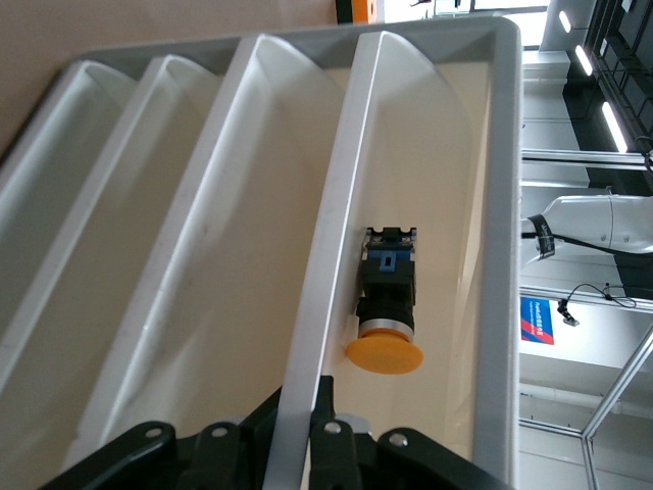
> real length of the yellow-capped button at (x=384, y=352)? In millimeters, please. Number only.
35
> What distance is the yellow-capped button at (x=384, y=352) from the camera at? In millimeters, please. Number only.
197
